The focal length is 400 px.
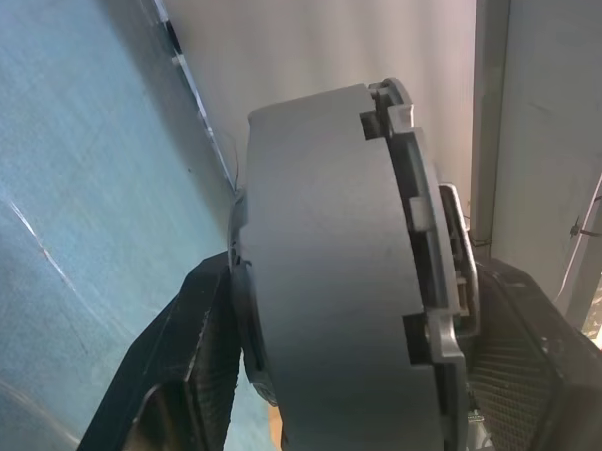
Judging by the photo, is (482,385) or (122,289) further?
(122,289)

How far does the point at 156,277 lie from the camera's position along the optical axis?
10.75 inches

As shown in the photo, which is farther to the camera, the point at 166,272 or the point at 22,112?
the point at 166,272

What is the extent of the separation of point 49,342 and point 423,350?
0.153m

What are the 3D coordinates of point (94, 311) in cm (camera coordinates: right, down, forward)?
(-10.1, 4.2, 19.1)

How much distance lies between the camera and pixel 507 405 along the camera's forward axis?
0.223ft

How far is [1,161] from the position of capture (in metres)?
0.162

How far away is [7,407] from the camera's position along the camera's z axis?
0.422ft

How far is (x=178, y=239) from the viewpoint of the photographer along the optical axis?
0.339 m

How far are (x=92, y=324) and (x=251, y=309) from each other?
0.476 ft

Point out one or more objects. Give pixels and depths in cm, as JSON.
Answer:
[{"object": "housing", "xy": [320, 233], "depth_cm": 7.0}]

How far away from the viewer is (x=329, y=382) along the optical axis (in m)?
0.068

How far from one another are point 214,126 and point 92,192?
42.1cm

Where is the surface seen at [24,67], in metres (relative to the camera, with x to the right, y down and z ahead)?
(-0.142, -0.081, 0.199)

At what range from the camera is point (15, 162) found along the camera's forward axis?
0.557 feet

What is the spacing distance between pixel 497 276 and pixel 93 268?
19.3cm

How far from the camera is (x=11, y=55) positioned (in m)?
0.191
